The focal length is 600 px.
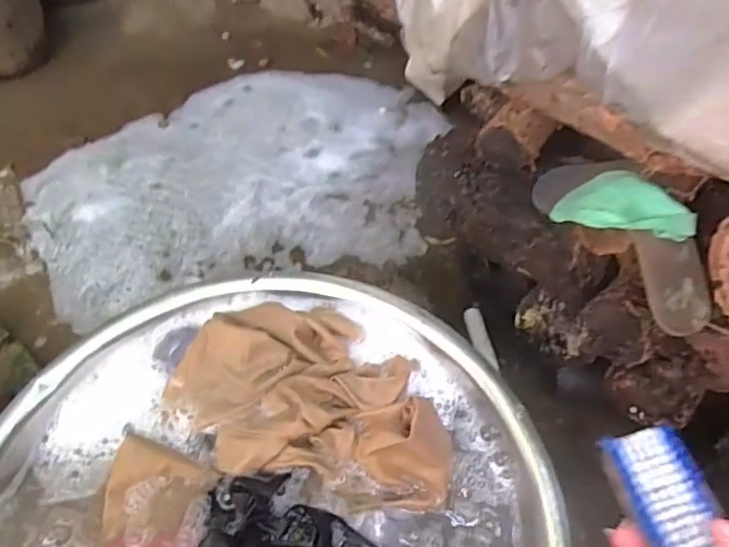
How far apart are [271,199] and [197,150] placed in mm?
214

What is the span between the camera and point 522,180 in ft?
2.222

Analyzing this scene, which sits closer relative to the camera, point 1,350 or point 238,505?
point 238,505

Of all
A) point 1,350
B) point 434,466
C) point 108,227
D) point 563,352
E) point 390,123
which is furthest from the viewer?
point 390,123

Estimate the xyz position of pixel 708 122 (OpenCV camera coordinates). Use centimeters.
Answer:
(18.7, -8.2, 33.3)

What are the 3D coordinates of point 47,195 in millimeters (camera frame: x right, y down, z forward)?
(-649, -158, 1217)

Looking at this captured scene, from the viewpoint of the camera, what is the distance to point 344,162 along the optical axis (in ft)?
3.928

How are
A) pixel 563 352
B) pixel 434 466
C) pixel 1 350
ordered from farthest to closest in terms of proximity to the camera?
pixel 1 350 → pixel 563 352 → pixel 434 466

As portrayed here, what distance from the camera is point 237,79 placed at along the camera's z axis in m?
1.413

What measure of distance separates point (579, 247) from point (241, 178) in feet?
2.358

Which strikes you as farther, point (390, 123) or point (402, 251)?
point (390, 123)

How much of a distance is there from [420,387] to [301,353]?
0.151m

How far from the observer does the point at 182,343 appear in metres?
0.766

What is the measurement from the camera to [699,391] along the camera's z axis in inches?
26.51

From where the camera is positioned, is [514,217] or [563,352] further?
[563,352]

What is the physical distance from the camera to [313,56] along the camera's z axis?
1428 mm

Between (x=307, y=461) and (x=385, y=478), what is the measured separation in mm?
92

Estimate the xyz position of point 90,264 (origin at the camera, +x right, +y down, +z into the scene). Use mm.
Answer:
(-498, -14, 1075)

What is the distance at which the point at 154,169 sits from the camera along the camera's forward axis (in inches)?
47.60

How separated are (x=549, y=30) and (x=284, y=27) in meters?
1.058

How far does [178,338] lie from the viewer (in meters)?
0.773

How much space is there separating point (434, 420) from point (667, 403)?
27.4cm

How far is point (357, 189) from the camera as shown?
3.773ft
